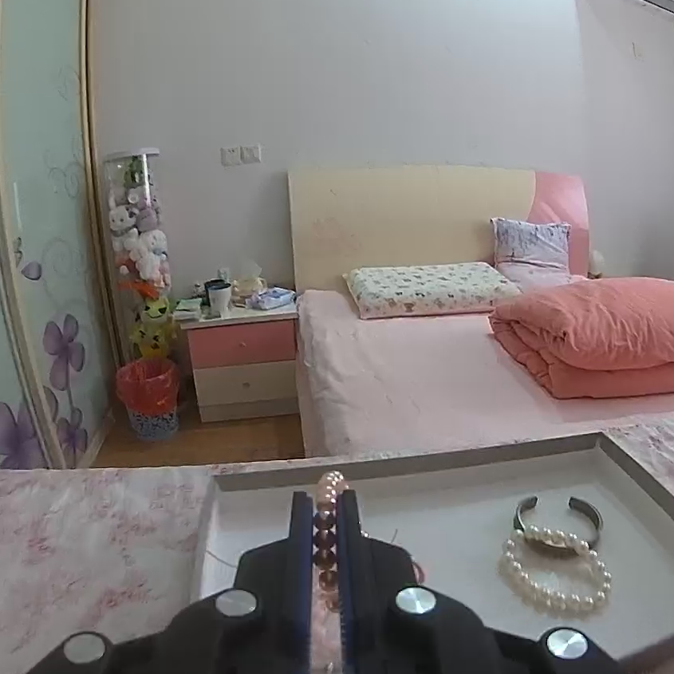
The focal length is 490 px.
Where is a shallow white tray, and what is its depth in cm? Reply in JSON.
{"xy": [447, 509], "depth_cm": 34.9}
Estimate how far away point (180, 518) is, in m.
0.356
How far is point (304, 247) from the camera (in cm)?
208.5
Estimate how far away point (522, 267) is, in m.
2.041
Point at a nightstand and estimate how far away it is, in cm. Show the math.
Position in the image: (243, 354)
Edge pixels: (237, 307), (248, 417)
Span in the image = √((248 − 237)² + (417 − 307)²) = 111 px
True span ≈ 46.3 cm
Distance = focal length × true span ÷ span in the image = 490 × 46.3 ÷ 111 = 204.4 cm
